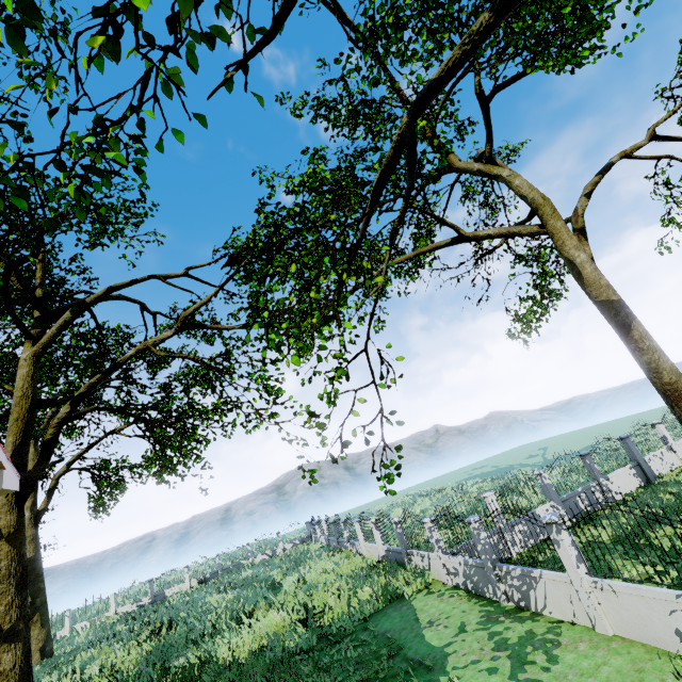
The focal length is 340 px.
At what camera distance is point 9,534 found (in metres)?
11.1

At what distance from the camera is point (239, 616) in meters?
16.8

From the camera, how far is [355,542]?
22.8 metres

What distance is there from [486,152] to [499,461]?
5913 cm

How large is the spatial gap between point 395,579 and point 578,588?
29.5ft

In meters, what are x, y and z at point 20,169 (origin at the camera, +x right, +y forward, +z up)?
(-10.73, 11.43, 5.73)

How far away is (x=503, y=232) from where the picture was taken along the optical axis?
55.3 ft

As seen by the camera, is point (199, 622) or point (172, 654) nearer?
point (172, 654)

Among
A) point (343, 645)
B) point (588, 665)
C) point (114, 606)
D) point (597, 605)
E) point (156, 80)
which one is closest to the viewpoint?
point (156, 80)

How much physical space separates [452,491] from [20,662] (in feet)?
113

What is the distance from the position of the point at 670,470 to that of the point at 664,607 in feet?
54.7

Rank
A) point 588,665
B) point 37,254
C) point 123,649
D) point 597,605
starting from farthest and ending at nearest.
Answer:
point 123,649, point 37,254, point 597,605, point 588,665

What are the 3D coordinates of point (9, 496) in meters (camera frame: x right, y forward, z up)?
(-11.10, 11.41, -5.19)

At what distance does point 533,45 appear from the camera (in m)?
14.8

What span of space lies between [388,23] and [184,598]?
121 feet

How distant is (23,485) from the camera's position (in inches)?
460

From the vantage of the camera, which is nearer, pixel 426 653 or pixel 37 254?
pixel 426 653

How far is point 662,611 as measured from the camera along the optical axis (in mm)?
6398

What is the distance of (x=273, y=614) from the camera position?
1469 cm

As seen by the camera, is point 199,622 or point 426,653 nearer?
point 426,653

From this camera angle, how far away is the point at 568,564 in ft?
26.1

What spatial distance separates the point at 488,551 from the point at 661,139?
21461 millimetres

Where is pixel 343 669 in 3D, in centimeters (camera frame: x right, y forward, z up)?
(7, 938, -905)
